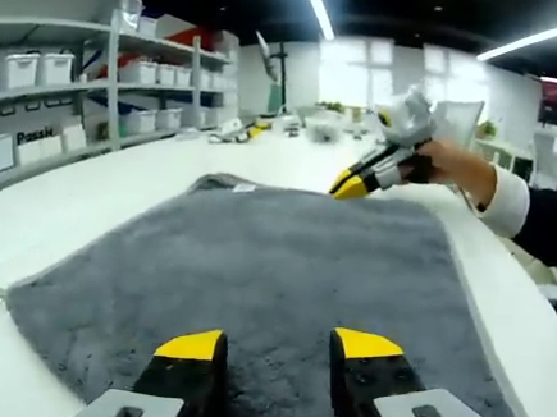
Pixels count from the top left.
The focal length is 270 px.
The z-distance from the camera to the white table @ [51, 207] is 364 mm.
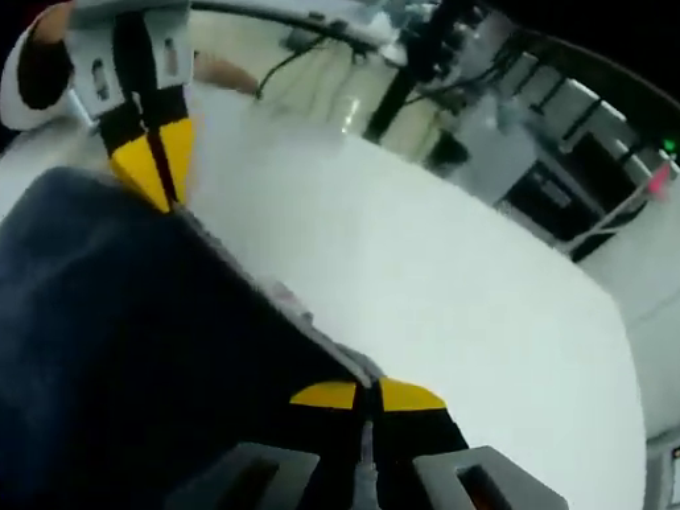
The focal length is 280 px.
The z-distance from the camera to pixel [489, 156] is 1778 mm.
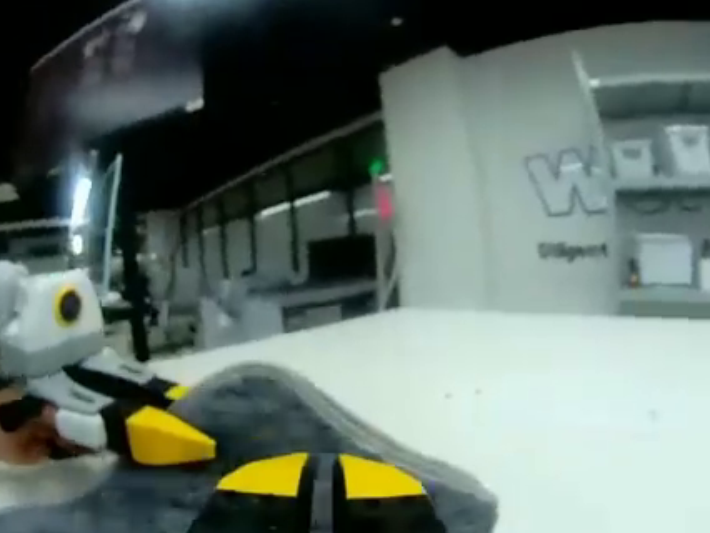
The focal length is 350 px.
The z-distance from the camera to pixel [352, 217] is 3991 mm.
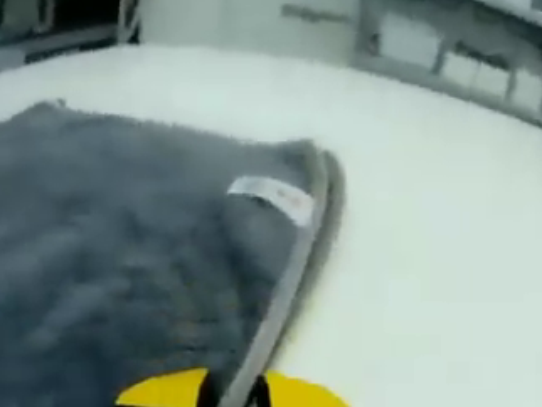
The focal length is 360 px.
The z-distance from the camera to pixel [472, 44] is 2143 mm.
